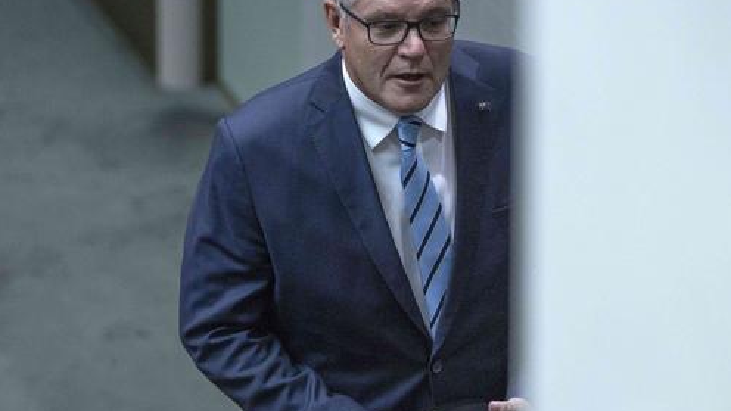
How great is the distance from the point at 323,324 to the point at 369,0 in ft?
1.85

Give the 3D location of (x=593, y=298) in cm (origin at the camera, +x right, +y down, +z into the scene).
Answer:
(11, 4, 172)

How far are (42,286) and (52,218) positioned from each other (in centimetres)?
89

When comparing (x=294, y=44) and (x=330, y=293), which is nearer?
(x=330, y=293)

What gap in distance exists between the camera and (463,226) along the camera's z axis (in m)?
5.19

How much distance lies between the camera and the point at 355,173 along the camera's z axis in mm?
5170

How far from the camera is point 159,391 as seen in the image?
1054cm

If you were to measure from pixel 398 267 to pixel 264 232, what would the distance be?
195 mm

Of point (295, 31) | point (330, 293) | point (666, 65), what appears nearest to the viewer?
point (666, 65)

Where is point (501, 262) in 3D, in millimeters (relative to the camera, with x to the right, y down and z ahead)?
(194, 82, 5247)

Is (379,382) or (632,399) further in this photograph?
(379,382)

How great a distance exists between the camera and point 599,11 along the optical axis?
164 cm

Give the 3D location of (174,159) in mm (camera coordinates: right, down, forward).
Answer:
(-691, -165, 13389)

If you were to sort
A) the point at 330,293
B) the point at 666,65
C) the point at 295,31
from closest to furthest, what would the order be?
the point at 666,65 < the point at 330,293 < the point at 295,31

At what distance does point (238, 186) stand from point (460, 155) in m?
0.32

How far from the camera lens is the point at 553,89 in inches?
66.9

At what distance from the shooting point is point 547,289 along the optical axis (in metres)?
1.75

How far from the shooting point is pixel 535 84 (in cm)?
173

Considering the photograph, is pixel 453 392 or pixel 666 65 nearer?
pixel 666 65

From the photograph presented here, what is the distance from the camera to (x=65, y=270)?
11.7 m

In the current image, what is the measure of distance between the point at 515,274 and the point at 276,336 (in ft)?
1.27

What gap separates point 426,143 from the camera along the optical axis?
206 inches

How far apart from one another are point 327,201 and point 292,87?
18cm
